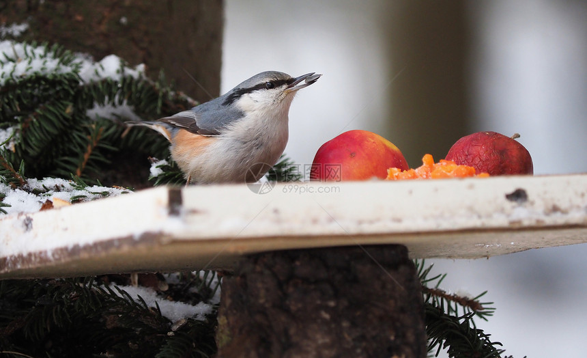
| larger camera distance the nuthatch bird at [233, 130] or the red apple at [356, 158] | nuthatch bird |
